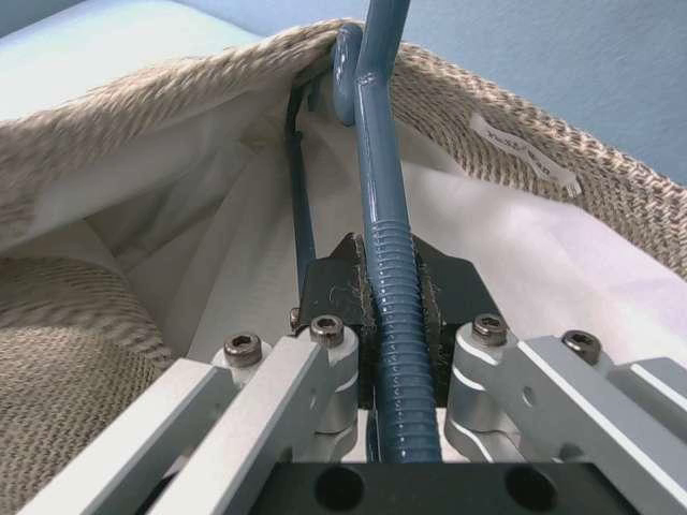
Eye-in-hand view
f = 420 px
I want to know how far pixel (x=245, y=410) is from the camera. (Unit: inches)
3.4 inches
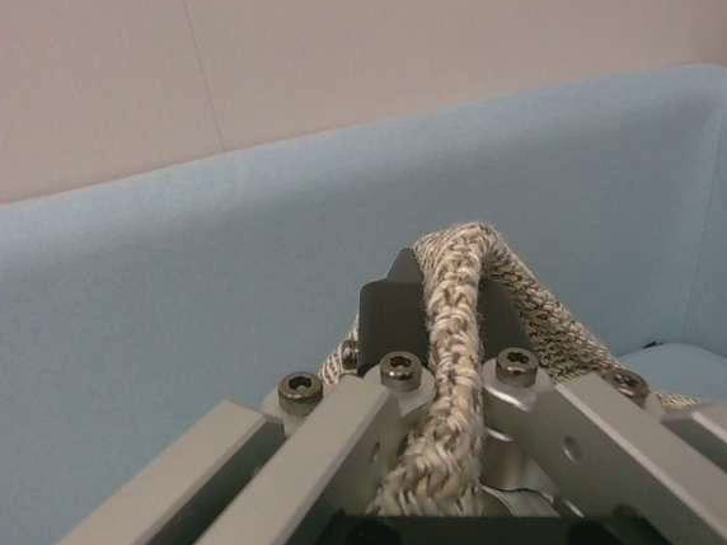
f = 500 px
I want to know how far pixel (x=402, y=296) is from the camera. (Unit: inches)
6.4 inches
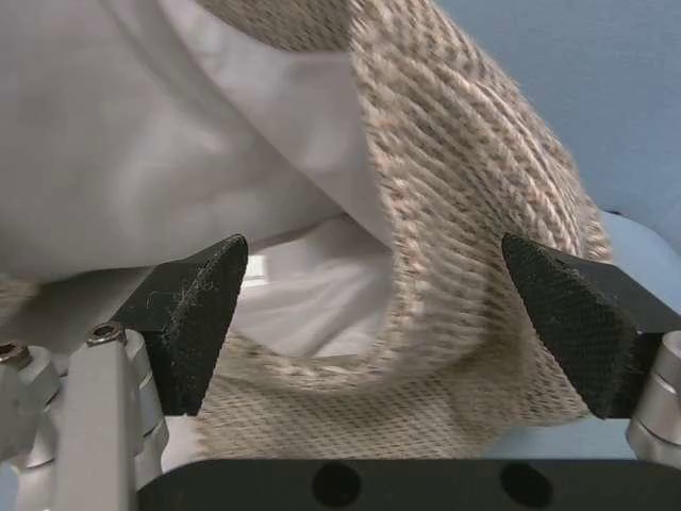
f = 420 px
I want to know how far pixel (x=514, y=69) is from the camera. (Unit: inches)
16.3 inches
